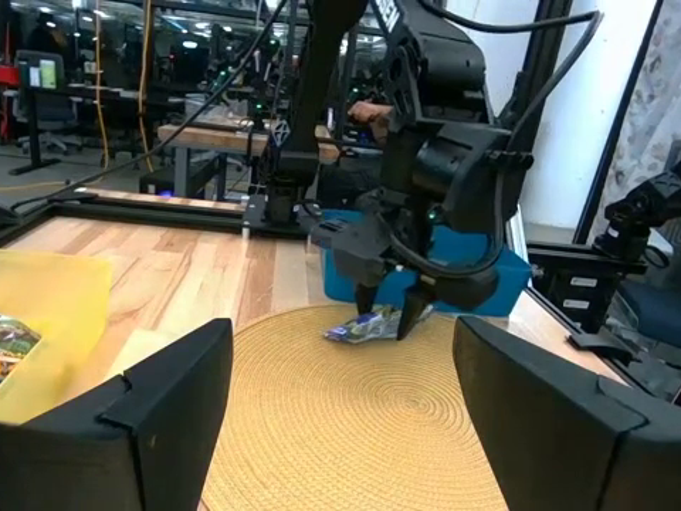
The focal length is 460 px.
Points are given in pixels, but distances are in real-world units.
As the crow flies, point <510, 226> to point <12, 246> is 28.9in.
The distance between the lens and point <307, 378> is 16.1in.
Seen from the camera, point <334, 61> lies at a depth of 23.6in.
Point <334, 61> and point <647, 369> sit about 20.1in from each other.
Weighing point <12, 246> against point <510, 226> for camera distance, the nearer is point <12, 246>.
